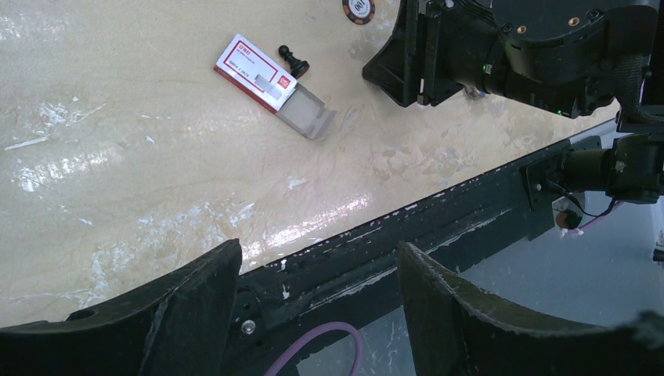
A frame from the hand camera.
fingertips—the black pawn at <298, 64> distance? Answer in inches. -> 9.0 inches
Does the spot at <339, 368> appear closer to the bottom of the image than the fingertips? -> yes
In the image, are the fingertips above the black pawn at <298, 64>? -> no
